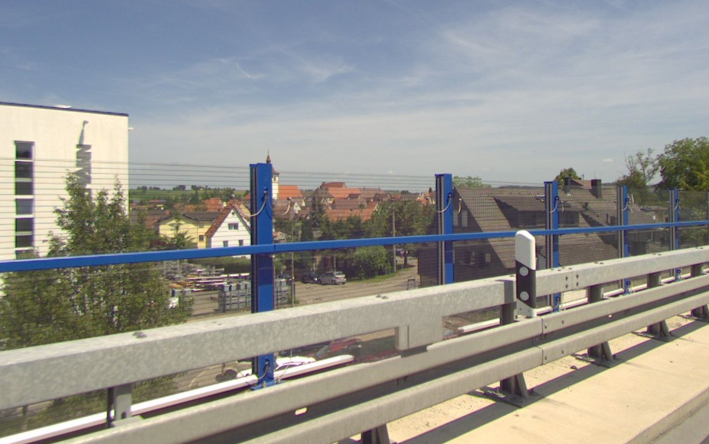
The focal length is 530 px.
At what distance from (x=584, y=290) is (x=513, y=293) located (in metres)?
4.52

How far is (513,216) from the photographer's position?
3968cm

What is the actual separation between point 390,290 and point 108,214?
150 ft

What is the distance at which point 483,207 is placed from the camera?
39.6 m

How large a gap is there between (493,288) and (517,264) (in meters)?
2.65

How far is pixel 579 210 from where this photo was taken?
4249cm

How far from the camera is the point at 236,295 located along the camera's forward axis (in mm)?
50163

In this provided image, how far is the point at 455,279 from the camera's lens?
4100cm

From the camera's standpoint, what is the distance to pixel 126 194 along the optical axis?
3943 centimetres

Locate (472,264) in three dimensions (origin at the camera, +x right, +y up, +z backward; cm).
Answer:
(891, -307, -3974)

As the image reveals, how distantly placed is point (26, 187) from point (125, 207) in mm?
6859

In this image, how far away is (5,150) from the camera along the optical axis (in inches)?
1365

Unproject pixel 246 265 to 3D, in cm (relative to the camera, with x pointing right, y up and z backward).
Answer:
(-1505, -587, -7454)

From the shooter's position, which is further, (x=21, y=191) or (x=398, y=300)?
(x=398, y=300)

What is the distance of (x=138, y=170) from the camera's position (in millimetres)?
3230

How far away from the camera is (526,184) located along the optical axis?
44.1 meters

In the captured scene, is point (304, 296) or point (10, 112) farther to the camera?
point (304, 296)

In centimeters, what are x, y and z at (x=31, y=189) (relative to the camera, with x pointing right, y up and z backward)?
(-2176, 212, -3567)

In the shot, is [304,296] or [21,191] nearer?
[21,191]

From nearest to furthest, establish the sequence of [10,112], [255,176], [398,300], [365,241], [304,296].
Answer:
[255,176] → [365,241] → [10,112] → [398,300] → [304,296]

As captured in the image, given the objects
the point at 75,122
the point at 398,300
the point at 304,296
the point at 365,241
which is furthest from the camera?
the point at 304,296

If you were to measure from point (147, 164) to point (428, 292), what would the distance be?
42.1 m

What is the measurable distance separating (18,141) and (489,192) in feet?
111
